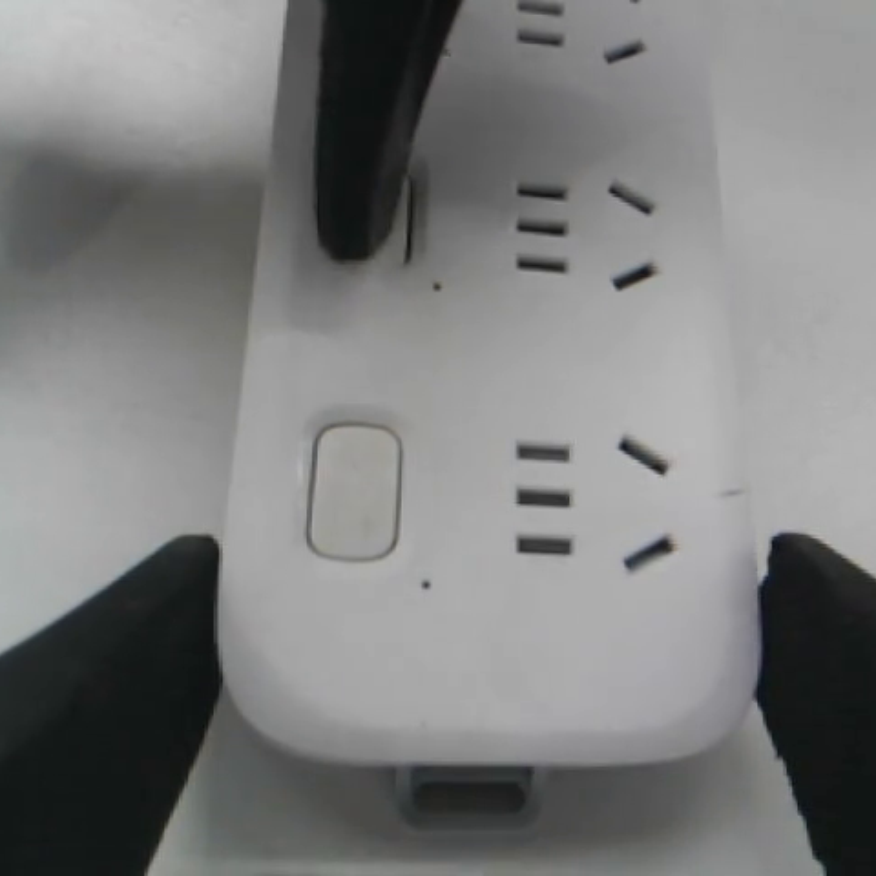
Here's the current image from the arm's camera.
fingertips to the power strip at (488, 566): 0.011 m
